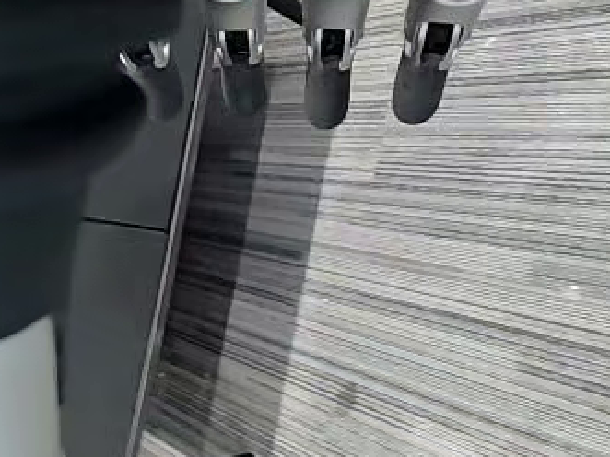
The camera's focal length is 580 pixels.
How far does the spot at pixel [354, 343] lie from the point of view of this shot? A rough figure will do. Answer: 75 cm, roughly.
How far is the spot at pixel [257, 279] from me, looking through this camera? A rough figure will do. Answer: It's roughly 87 cm from the lens.
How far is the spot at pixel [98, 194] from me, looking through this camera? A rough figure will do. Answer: 56 cm.
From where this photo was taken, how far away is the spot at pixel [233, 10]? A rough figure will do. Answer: Somewhere near 15 cm.
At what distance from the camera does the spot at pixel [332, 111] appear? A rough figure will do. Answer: Its depth is about 18 cm.
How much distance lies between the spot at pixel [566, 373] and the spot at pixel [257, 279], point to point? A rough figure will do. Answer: About 44 cm.
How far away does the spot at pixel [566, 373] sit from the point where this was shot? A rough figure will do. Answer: It's 58 cm away.
